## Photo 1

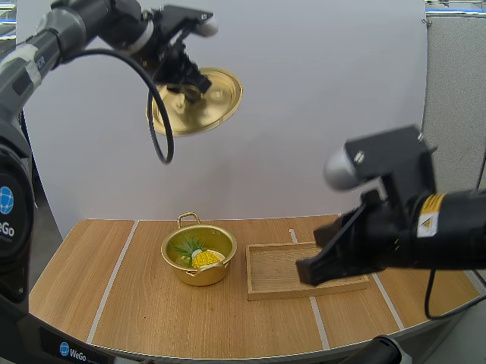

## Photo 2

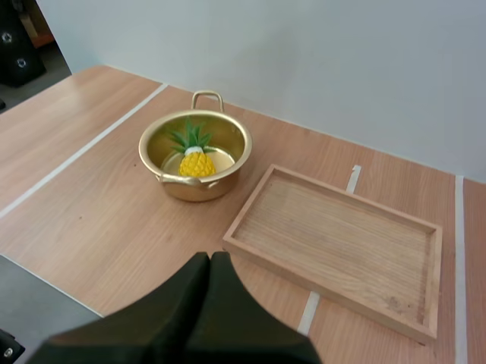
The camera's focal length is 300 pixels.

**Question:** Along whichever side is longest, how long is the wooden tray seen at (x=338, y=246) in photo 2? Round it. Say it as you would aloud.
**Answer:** twenty-six centimetres

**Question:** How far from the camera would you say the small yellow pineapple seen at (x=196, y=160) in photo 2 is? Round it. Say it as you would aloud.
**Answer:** forty-four centimetres

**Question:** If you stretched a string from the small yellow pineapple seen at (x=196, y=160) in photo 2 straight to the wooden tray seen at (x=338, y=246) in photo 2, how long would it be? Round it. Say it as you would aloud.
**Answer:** twenty-three centimetres

